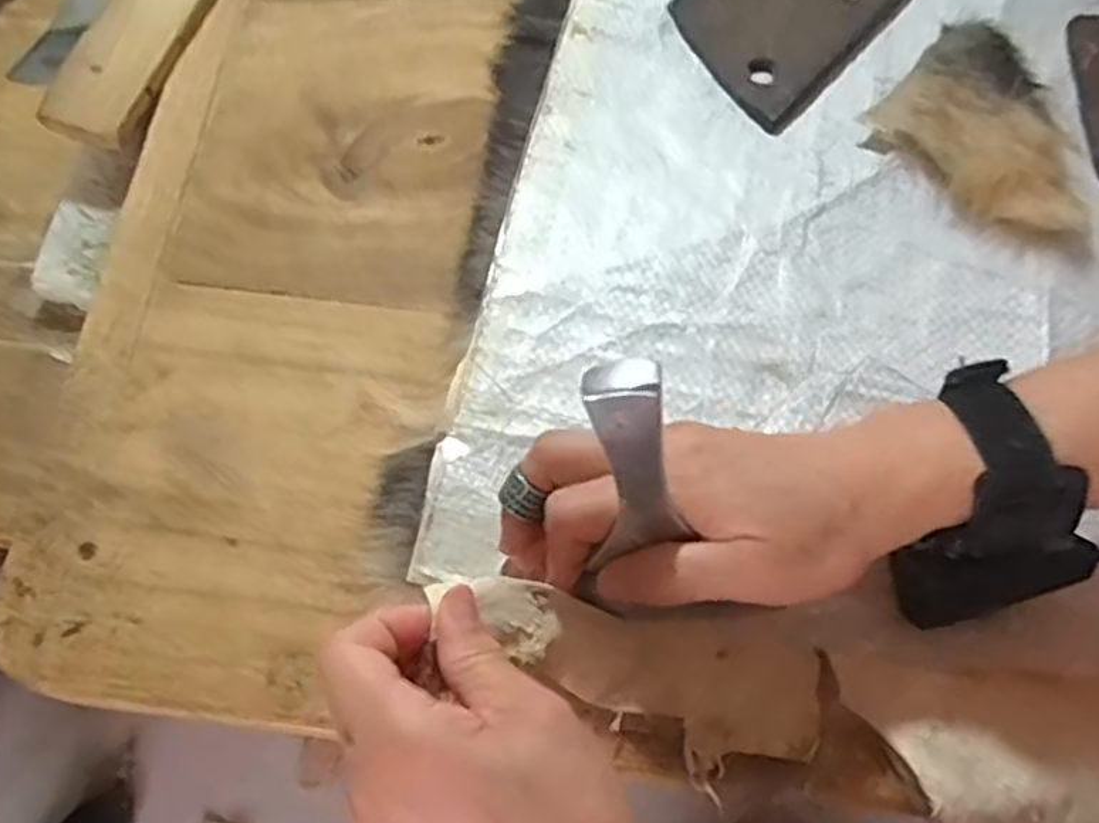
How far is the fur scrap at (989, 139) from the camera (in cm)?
44.5
